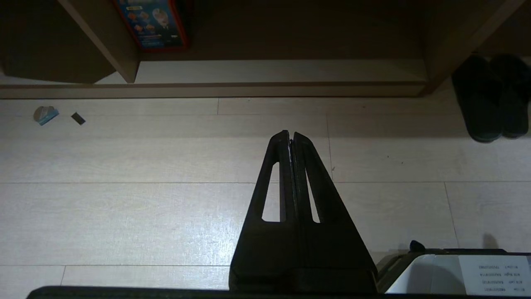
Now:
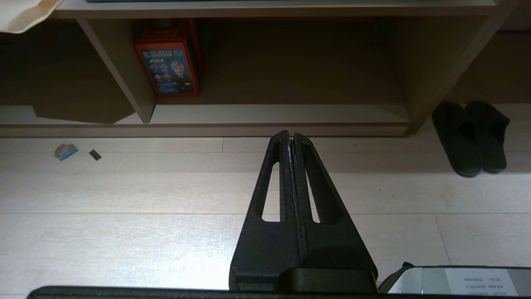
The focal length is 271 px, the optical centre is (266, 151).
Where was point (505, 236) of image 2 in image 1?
[515, 206]
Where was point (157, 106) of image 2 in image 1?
[141, 63]
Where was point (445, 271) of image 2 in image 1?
[459, 258]
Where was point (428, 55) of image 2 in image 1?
[460, 0]
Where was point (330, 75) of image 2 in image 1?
[340, 24]
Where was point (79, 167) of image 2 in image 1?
[63, 133]
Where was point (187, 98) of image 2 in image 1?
[176, 52]
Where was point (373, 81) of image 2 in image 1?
[389, 31]
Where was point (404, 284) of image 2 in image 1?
[414, 272]
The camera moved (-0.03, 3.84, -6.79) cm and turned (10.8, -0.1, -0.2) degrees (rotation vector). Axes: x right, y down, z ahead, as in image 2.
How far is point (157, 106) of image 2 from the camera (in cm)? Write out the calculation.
In image 1: (141, 63)
Lens distortion: small
Without the rotation = (141, 63) rotated by (-10.8, 0.1, 0.2) degrees = (147, 116)
Shift in x = 147 - 157 = -10 px
Pixels from centre = 147 - 266 = -119 px
Depth = (focal length × move right - pixels from centre × move ahead) / shift = (271 × (-0.03) - (-119) × (-6.79)) / (-10) = (-8.13 - 808.01) / (-10) = -816.14 / (-10) = 81.6 cm
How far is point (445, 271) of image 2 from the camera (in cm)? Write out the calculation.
In image 1: (459, 258)
Lens distortion: small
Without the rotation = (459, 258) rotated by (-10.8, 0.1, 0.2) degrees = (479, 324)
Shift in y = 324 - 271 = 53 px
Pixels from centre = 324 - 151 = 173 px
Depth = (focal length × move down - pixels from centre × move ahead) / shift = (271 × 3.84 - 173 × (-6.79)) / 53 = (1040.64 - (-1174.67)) / 53 = 2215.31 / 53 = 41.8 cm
